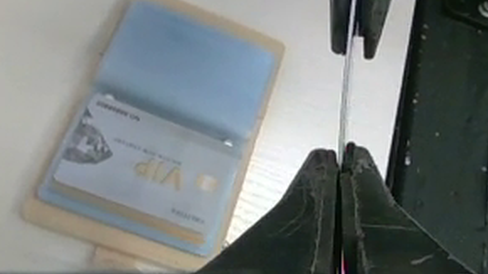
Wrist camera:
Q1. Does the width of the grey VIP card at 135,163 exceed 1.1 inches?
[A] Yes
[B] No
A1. [A] Yes

